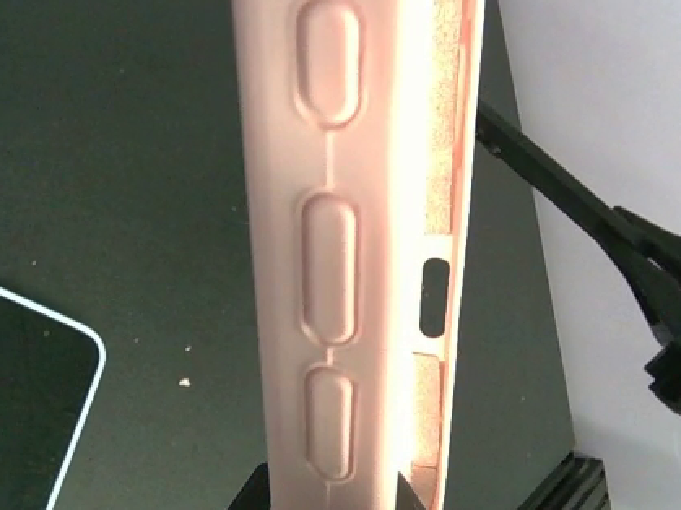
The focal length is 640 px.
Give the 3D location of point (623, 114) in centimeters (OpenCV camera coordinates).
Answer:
(30.1, -15.0, 68.9)

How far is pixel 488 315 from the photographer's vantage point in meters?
0.603

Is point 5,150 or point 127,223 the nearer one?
point 5,150

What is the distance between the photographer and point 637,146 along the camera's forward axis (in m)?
0.686

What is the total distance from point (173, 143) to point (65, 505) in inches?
7.39

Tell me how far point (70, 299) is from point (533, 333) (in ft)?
1.678

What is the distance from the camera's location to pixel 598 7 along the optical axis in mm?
688

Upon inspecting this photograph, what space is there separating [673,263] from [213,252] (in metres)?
0.245

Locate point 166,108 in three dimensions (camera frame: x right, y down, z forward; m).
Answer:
(-0.094, -0.080, 0.345)

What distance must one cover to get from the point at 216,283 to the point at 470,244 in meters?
0.302

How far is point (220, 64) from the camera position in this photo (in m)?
0.379

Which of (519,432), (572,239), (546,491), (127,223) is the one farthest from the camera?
(572,239)

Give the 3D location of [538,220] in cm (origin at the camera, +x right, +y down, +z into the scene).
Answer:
(22.8, -4.0, 74.2)

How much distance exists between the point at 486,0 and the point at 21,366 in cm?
61.7

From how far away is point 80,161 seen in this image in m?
0.301

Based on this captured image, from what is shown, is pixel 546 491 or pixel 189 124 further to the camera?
pixel 546 491

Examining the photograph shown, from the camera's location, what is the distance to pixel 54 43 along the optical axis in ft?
0.979

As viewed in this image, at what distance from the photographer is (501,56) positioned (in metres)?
0.709

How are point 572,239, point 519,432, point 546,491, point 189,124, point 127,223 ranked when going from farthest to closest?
point 572,239 → point 546,491 → point 519,432 → point 189,124 → point 127,223

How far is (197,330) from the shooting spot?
0.341m

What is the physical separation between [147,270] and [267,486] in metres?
0.261

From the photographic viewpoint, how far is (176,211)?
341mm

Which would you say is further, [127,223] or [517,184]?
[517,184]
